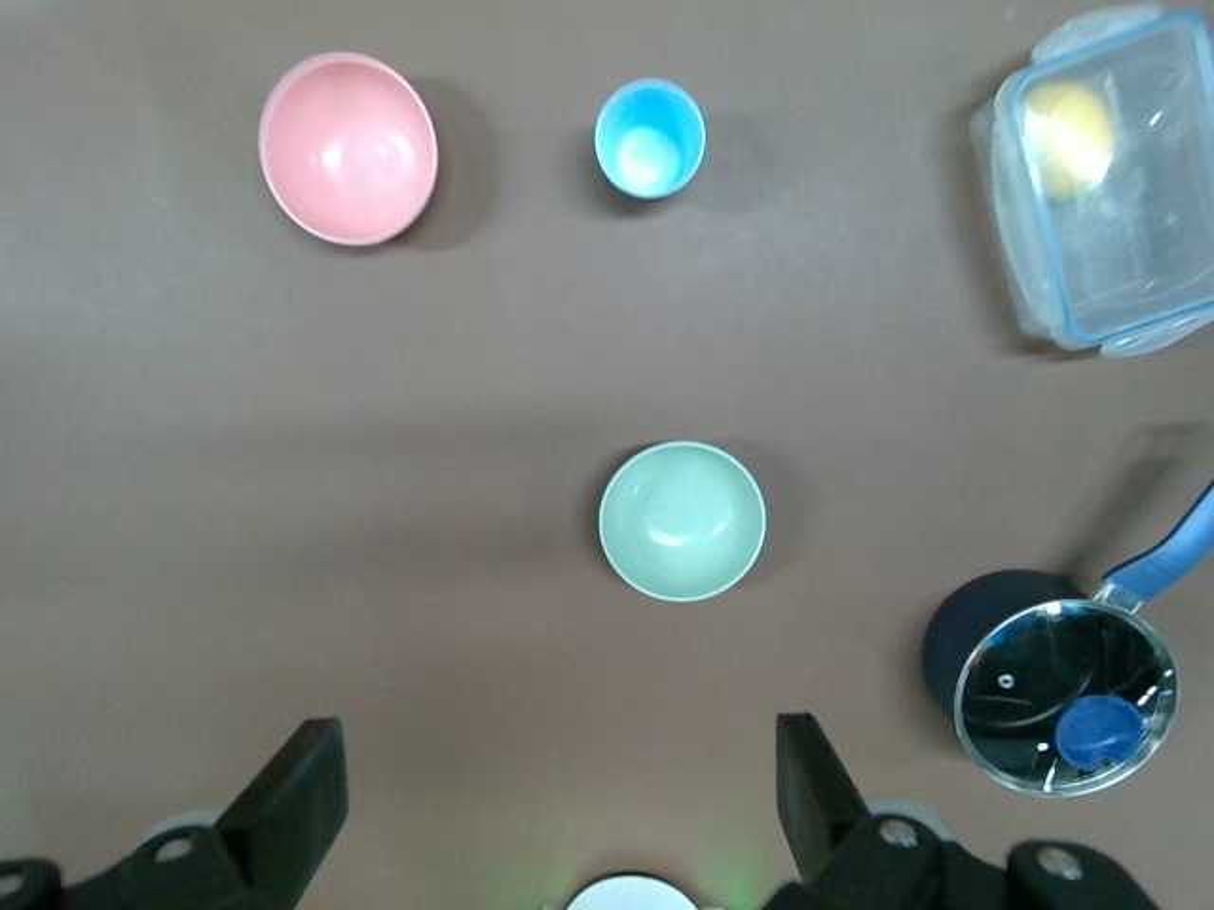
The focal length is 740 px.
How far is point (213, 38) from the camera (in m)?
0.581
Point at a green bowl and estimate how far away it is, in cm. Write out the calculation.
Location: (680, 512)
Edges: (600, 521), (765, 521)
Size in the image = 765 - 600 = 165 px
Physical size: about 13.7 cm
Distance = focal length * physical size / size in the image = 740 * 13.7 / 165 = 61.4 cm
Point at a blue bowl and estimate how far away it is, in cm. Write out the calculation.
Location: (651, 124)
Edges: (596, 138), (704, 138)
Size in the image = 704 - 596 = 108 px
Physical size: about 8.1 cm
Distance = focal length * physical size / size in the image = 740 * 8.1 / 108 = 55.5 cm
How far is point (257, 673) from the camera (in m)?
0.696
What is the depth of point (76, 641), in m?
0.697
